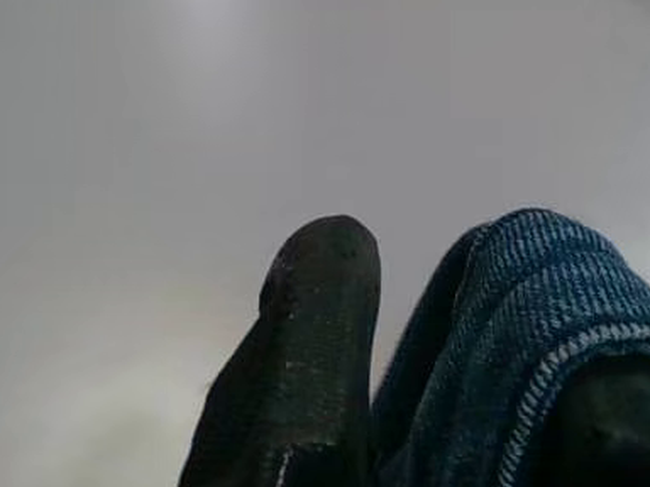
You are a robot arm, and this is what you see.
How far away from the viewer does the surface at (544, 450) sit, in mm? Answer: 61 millimeters or so.
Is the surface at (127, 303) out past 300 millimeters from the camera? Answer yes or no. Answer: No.
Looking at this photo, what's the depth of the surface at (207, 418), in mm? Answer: Close to 67 millimeters.
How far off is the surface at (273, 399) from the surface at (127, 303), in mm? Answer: About 157 millimeters, straight-line.
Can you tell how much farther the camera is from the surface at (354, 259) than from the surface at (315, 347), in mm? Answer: Looks like 20 millimeters.
